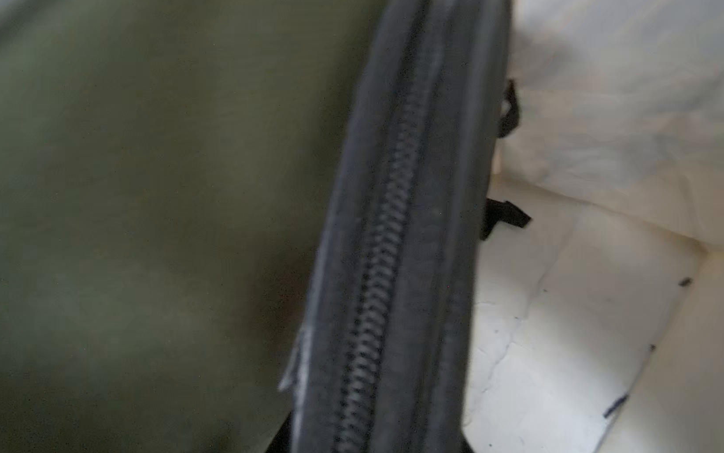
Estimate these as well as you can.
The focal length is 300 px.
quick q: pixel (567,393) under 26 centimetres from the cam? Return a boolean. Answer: true
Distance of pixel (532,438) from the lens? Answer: 16.7 centimetres
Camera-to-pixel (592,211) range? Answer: 19.4 centimetres
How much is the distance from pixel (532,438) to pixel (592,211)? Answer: 13.9 centimetres
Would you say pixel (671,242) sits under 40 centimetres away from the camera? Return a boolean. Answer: true
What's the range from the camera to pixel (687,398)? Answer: 15.3 centimetres
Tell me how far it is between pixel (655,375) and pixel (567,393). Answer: 4.8 centimetres
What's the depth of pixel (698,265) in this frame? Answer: 16.8 centimetres
